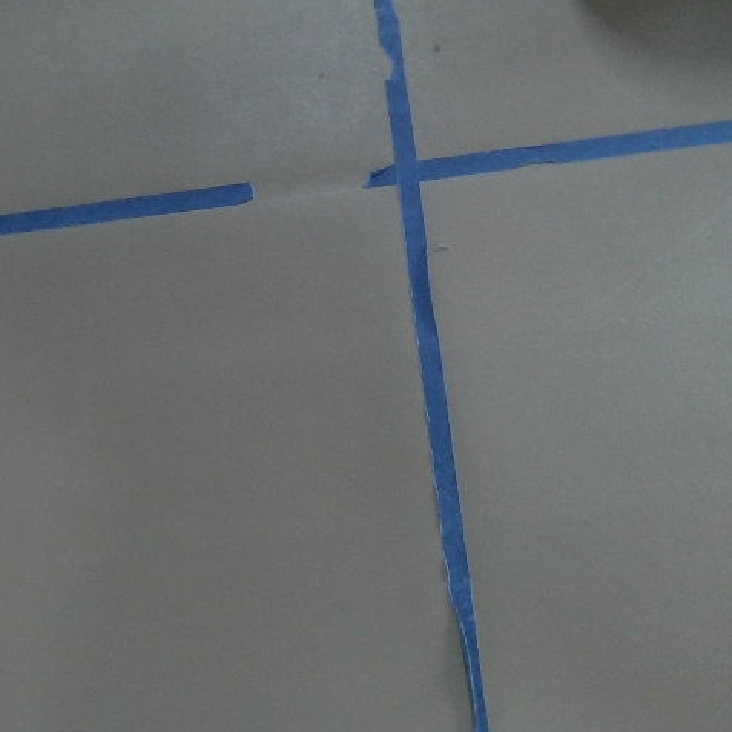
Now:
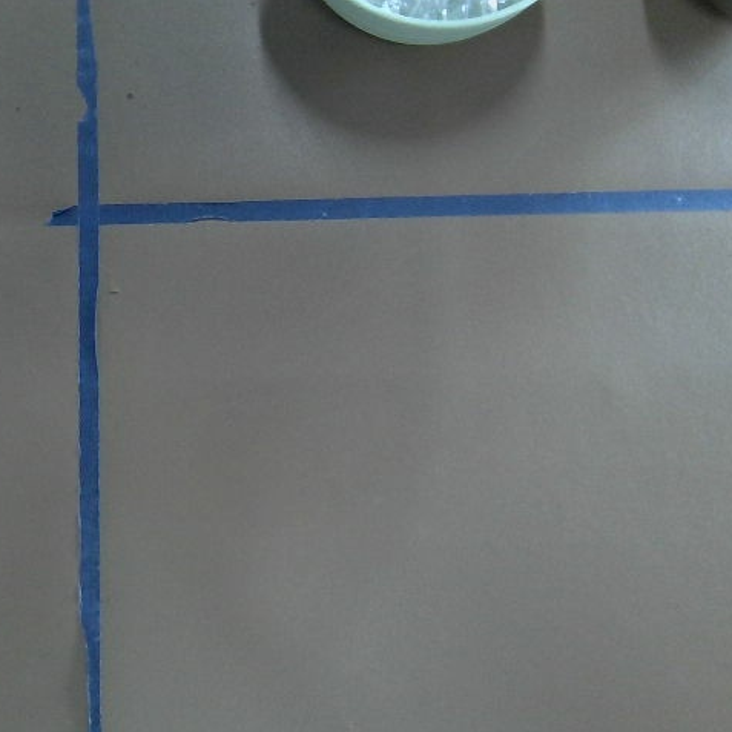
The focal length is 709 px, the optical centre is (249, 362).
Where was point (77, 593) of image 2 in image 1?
[443, 570]
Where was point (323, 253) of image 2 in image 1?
[662, 186]
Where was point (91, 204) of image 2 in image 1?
[409, 162]
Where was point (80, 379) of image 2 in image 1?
[419, 342]
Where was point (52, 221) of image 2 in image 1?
[370, 183]
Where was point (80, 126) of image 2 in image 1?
[388, 84]
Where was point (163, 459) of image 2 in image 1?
[518, 418]
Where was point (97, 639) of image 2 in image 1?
[470, 618]
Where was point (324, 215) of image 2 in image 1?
[658, 147]
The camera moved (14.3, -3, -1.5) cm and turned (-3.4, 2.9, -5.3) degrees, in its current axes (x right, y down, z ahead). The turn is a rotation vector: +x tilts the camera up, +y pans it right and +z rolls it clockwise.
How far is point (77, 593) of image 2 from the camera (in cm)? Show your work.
Match in image 1: (443, 570)
Lens distortion: small
Corrected for the turn = (443, 570) rotated by (3.4, -2.9, 5.3) degrees = (385, 538)
Parallax in x = 385 - 77 = 308 px
Pixels from centre = 385 - 249 = 136 px
Depth = (focal length × move right - pixels from centre × move ahead) / parallax = (709 × 14.3 - 136 × (-1.5)) / 308 = (10138.7 - (-204)) / 308 = 10342.7 / 308 = 33.6 cm
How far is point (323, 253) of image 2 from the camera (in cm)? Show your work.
Match in image 1: (662, 186)
Lens distortion: small
Corrected for the turn = (662, 186) rotated by (3.4, -2.9, 5.3) degrees = (637, 183)
Parallax in x = 637 - 323 = 314 px
Pixels from centre = 637 - 249 = 388 px
Depth = (focal length × move right - pixels from centre × move ahead) / parallax = (709 × 14.3 - 388 × (-1.5)) / 314 = (10138.7 - (-582)) / 314 = 10720.7 / 314 = 34.1 cm
